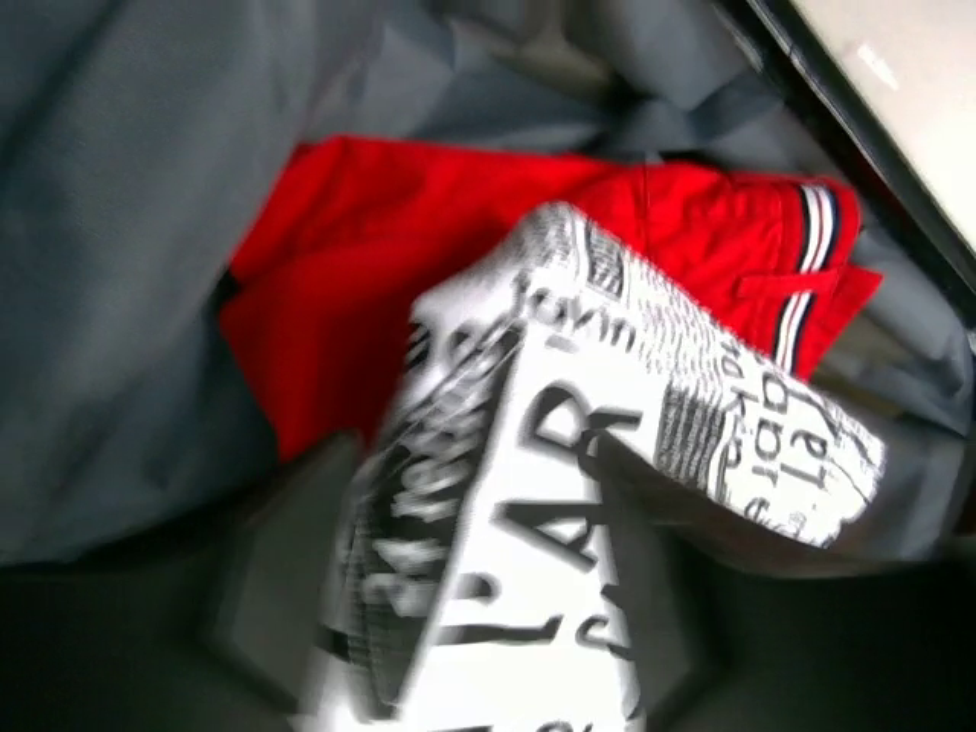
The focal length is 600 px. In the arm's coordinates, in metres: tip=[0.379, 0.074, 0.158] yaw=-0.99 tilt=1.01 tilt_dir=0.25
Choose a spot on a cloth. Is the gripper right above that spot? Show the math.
Cloth: pixel (368, 221)
Where the gripper would land: (425, 433)
Gap right in the picture: about 0.001 m
Gap up in the picture: about 0.081 m
Picture right, in the arm's axes = (cos(yaw), sin(yaw)) = (cos(-0.99), sin(-0.99)) = (0.549, -0.836)
Picture up, in the arm's axes = (-sin(yaw), cos(yaw)) = (0.836, 0.549)
Move = gap right * picture right + gap up * picture up = 0.001 * (0.549, -0.836) + 0.081 * (0.836, 0.549) = (0.068, 0.044) m
New position = tip + move = (0.379, 0.074) + (0.068, 0.044) = (0.447, 0.118) m
Length of the move = sqrt(0.068^2 + 0.044^2) = 0.081 m
Lined up (within 0.02 m)? 0.081 >= 0.02, so no
